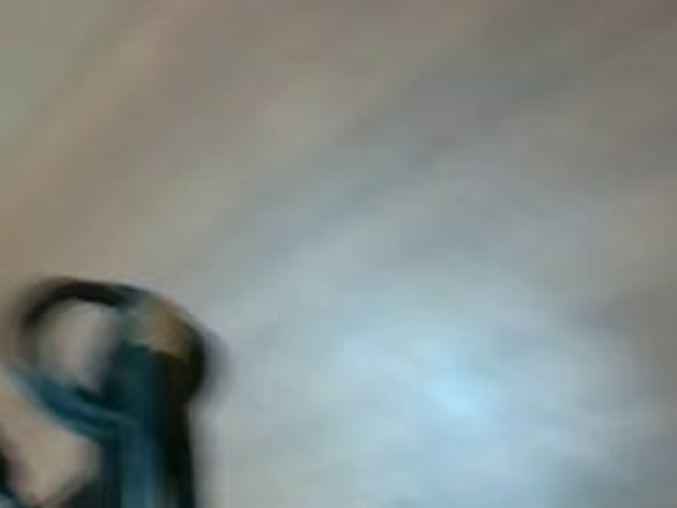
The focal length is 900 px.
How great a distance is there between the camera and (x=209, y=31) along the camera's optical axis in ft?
1.993

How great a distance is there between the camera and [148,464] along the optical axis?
0.868 ft

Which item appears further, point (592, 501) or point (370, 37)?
point (370, 37)

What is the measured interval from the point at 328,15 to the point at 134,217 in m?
0.224

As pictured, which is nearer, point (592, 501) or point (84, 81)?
point (592, 501)

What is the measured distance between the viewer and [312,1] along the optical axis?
0.534 m

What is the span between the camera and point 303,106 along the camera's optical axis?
53.2cm

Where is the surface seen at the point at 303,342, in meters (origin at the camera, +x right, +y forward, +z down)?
(-0.021, 0.514, 0.051)

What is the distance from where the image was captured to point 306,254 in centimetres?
51.9

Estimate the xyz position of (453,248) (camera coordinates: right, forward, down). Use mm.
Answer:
(55, 442, -2)

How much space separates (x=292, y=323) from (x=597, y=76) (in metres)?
0.217

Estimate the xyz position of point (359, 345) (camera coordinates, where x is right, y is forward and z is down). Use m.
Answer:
(0.010, 0.480, 0.049)

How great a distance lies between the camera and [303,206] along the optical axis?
52.4 cm

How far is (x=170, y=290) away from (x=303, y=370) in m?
0.148

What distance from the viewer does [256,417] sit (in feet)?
1.759

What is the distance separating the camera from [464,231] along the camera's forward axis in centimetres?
43.9

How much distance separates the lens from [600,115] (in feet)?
1.289

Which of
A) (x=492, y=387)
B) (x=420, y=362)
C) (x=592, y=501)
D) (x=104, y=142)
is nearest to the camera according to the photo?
(x=592, y=501)

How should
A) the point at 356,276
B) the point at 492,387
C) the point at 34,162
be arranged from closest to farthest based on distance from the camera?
the point at 492,387 < the point at 356,276 < the point at 34,162

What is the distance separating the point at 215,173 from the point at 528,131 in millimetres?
238

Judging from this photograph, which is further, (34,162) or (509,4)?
(34,162)

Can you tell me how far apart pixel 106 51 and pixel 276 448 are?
350mm

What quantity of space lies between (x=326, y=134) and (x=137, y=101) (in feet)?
0.694
